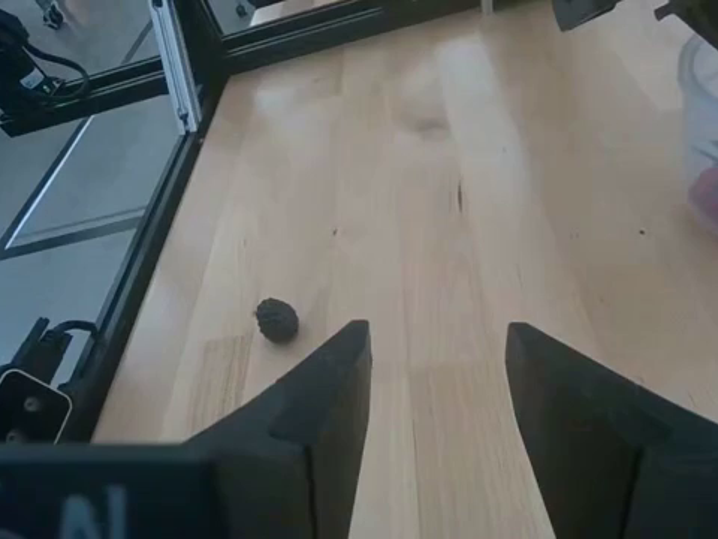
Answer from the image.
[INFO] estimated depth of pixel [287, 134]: 45.0 centimetres
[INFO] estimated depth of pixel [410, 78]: 44.8 centimetres
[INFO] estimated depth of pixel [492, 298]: 26.1 centimetres
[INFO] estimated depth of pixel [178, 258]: 37.8 centimetres
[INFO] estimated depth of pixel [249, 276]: 33.8 centimetres
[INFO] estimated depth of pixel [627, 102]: 32.9 centimetres
